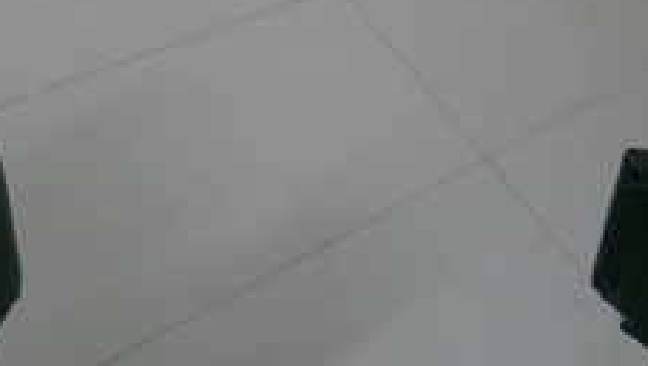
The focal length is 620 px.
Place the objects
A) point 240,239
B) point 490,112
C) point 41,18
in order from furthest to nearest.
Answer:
point 490,112
point 41,18
point 240,239

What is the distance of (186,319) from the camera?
0.171m

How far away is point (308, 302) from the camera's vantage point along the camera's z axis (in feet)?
0.598

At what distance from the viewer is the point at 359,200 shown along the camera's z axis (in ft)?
0.674

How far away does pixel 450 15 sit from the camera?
0.261 metres

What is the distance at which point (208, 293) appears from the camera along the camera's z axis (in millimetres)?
177

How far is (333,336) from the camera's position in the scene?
17.9cm

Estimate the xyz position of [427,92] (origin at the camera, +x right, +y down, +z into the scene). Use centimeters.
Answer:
(3.8, -3.3, 23.7)

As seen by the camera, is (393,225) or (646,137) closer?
(393,225)

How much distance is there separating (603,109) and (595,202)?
0.045 m

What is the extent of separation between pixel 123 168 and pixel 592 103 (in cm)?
18.0

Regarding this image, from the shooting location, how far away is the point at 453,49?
0.251 metres

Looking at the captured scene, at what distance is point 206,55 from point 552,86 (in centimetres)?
13.4

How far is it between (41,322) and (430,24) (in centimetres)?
18.3

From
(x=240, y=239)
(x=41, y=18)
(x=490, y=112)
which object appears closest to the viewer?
(x=240, y=239)

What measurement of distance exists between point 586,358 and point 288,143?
4.58 inches

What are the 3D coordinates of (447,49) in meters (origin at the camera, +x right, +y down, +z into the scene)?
(0.047, -0.052, 0.250)

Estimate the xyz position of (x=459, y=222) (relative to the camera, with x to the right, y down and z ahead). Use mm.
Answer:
(44, 14, 209)

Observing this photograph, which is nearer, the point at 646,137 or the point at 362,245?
the point at 362,245

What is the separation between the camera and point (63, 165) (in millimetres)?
187

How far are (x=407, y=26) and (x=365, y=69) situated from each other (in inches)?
1.22

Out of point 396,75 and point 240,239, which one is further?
point 396,75

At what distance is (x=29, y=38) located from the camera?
21.0cm
